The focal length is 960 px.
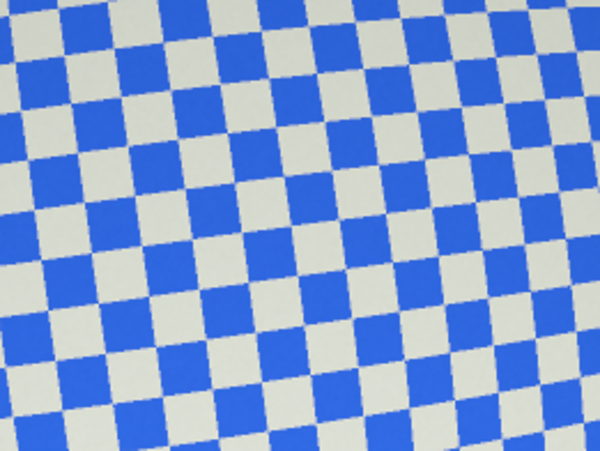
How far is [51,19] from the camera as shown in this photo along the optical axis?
12.12 inches

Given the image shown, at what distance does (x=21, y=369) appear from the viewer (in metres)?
0.300

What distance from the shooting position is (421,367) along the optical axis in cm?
32.6

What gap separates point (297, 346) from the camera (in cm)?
31.8
